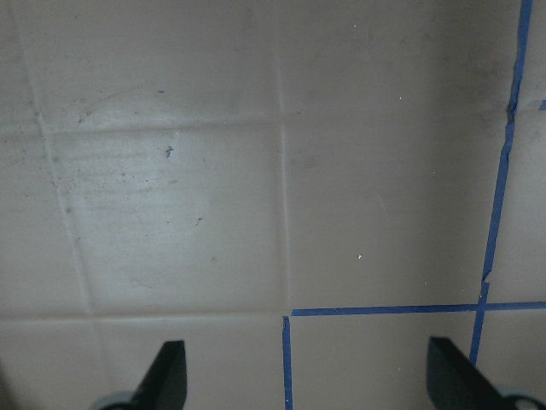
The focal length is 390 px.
<question>Which is closer: the spot at pixel <201, 86>, the spot at pixel <264, 307>? Tell me briefly.</question>
<answer>The spot at pixel <201, 86>, by the look of it.</answer>
<question>Say the depth of the spot at pixel <60, 113>. In mm, please. A rough figure will do. Answer in a sentence.</question>
<answer>It's 414 mm away.</answer>
<question>Relative to the camera, is the spot at pixel <511, 38> farther off than the spot at pixel <471, 280>? True or false?</question>
<answer>False</answer>
<question>Distance from camera to the spot at pixel <479, 23>: does it exceed 900 mm? True or false?</question>
<answer>False</answer>
<question>is the camera less than 200 mm away from the spot at pixel <66, 84>
True or false?</question>
<answer>False</answer>
